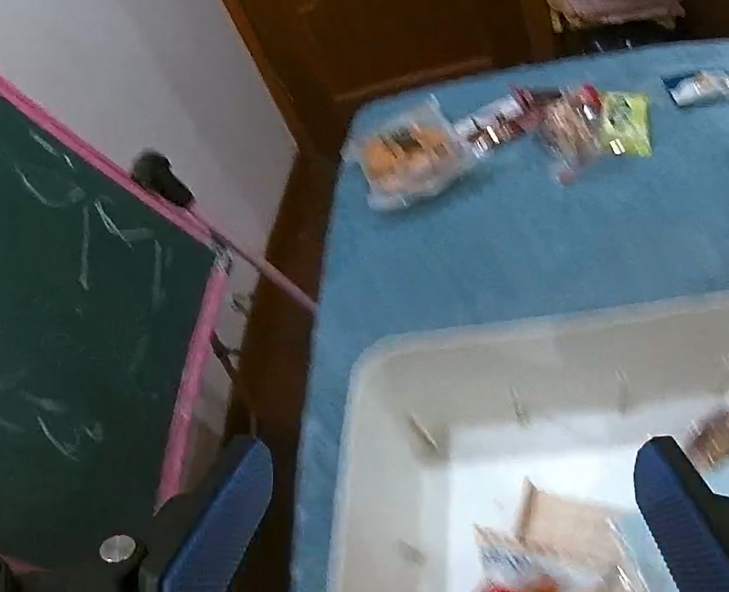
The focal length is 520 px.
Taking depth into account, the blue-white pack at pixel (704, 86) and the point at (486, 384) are 37.4 cm apart.
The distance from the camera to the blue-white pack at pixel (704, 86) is 38.6 cm.
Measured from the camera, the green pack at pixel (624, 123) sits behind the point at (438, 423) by 10.3 cm.
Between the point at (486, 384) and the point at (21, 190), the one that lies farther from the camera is the point at (21, 190).
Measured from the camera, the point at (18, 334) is 47.3 cm away.
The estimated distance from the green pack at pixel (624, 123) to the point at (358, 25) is 130.2 cm.
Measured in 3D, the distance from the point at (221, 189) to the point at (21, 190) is 84.3 cm.
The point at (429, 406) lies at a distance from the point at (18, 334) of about 45.7 cm.
